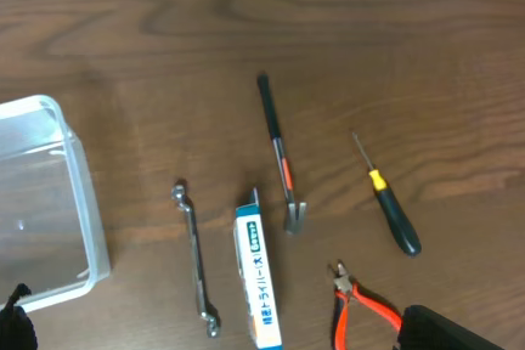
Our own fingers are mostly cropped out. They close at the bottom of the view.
How far ahead, along the approach direction, is the screwdriver @ column 401, row 226 from the gripper fingers in m?
0.295 m

Moving forward 0.2 m along where it's aimed, does the hand stay short of the silver wrench @ column 180, row 191? Answer yes or no.
yes

In the left-right direction, how far is the silver wrench @ column 180, row 191 from the fingers in m?
left by 0.038 m

